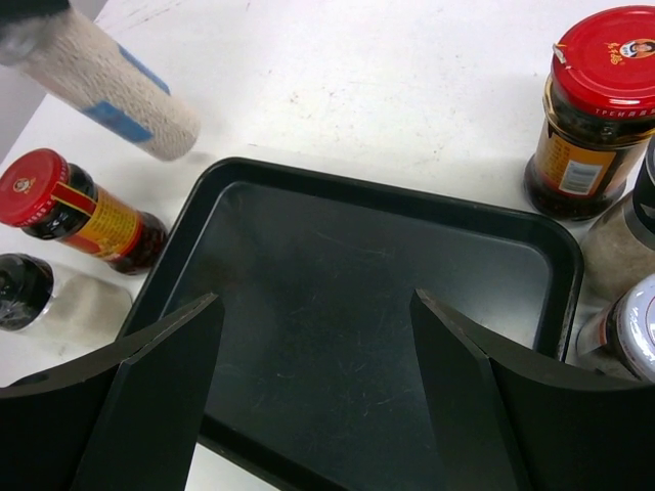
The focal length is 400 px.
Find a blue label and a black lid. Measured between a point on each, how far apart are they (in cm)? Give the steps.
Blue label: at (103, 113), depth ≈ 29.5 cm
Black lid: at (26, 276), depth ≈ 30.3 cm
Offset in the image plane ≈ 13.8 cm
Depth offset = 30.3 - 29.5 = 0.8 cm
Straight-line distance = √(offset in the image plane² + depth offset²) = √(13.8² + 0.8²) = 13.8 cm
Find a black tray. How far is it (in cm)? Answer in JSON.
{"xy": [314, 260], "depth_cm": 35.6}
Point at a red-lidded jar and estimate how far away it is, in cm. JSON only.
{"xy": [51, 198], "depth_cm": 29.3}
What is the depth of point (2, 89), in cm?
59.3
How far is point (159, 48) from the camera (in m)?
0.552
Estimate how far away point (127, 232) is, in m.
0.361
